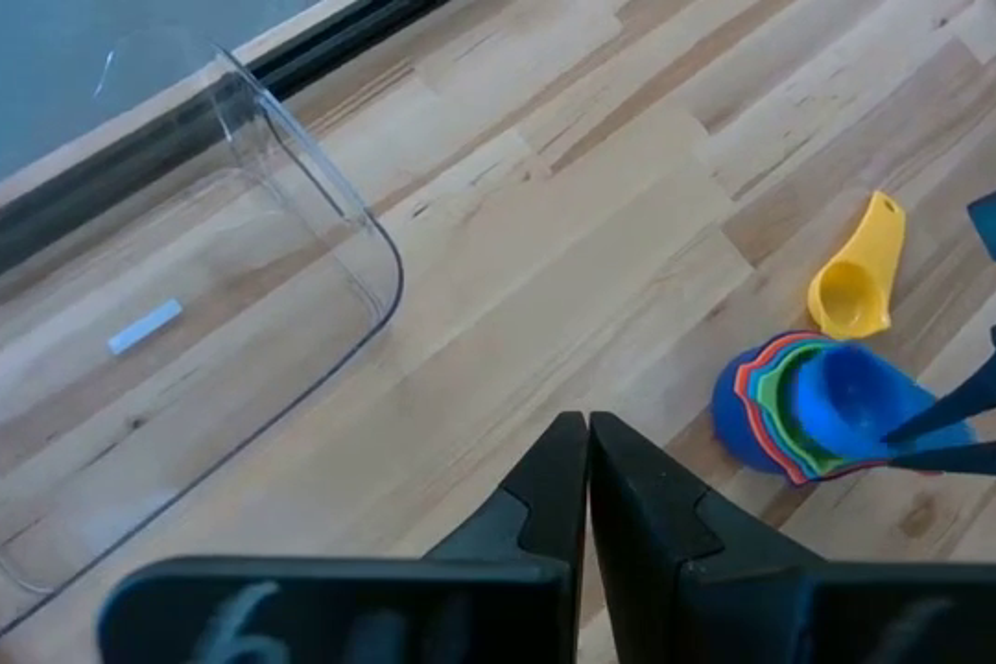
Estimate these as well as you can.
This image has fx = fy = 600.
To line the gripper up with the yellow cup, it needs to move 203 millimeters right.
